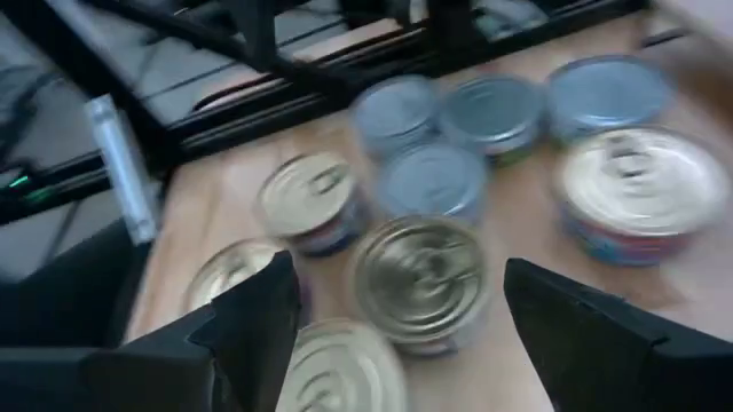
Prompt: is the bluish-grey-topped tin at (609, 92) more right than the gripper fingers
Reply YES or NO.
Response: YES.

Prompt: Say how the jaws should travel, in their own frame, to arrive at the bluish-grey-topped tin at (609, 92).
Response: Shift 16.9cm to the right, 4.0cm up and 19.6cm forward.

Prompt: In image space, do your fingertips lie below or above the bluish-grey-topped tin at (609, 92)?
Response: In the photo, the fingertips are below the bluish-grey-topped tin at (609, 92).

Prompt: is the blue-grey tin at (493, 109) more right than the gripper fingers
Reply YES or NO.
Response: YES.

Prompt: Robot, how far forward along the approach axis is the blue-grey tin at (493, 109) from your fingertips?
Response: About 21.9cm, forward only.

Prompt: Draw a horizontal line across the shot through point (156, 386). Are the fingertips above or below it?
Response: In the shot, the fingertips are above point (156, 386).

